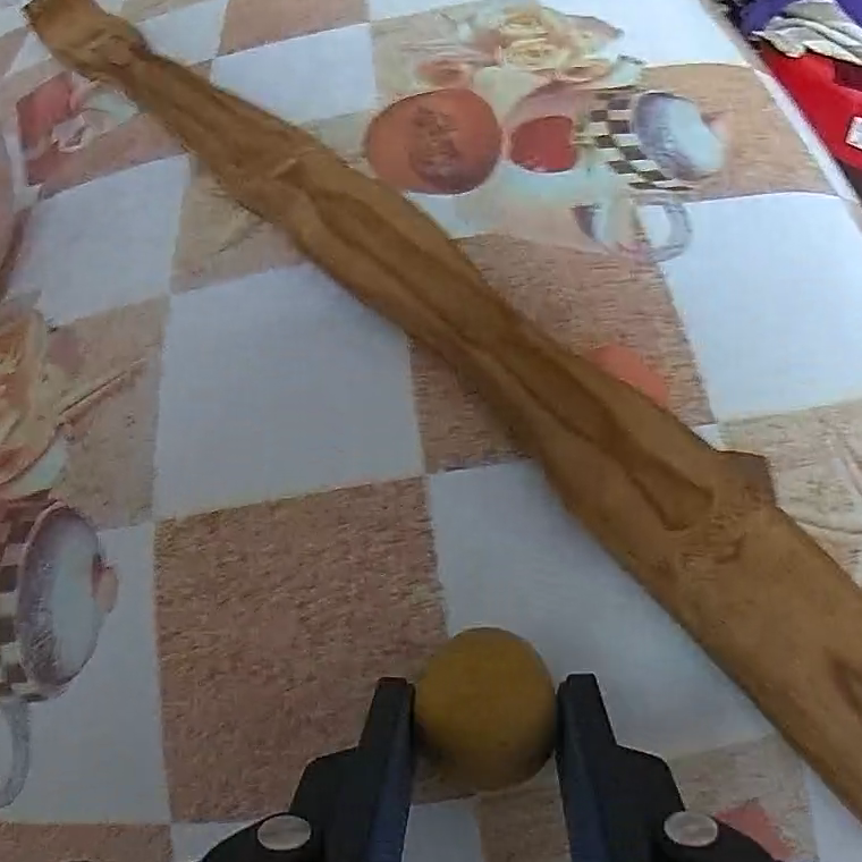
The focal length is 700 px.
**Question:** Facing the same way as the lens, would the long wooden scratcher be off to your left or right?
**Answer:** Right

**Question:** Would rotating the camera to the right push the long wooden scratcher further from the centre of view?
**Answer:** No

